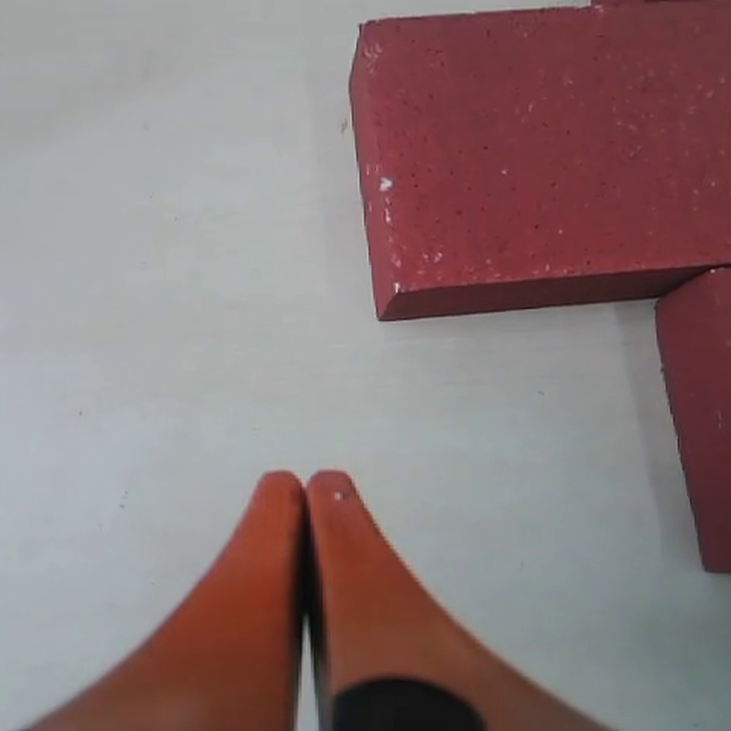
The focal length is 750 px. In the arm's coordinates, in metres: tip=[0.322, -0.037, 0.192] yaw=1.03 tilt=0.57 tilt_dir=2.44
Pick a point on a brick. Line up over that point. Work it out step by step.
Brick: pixel (719, 326)
Going straight down, the gripper lands at: (251, 500)
Offset right in the picture ≈ 0.181 m
Offset up in the picture ≈ 0.069 m
Picture right, in the arm's axes = (cos(yaw), sin(yaw)) = (cos(1.03), sin(1.03)) = (0.515, 0.857)
Picture up, in the arm's axes = (-sin(yaw), cos(yaw)) = (-0.857, 0.515)
Move = offset right · picture right + offset up · picture up = 0.181 · (0.515, 0.857) + 0.069 · (-0.857, 0.515) = (0.034, 0.191) m
New position = tip + move = (0.322, -0.037) + (0.034, 0.191) = (0.356, 0.154) m
Distance to move = √(0.034² + 0.191²) = 0.194 m
Already lined up (within 0.02 m)? 0.194 ≥ 0.02, so no
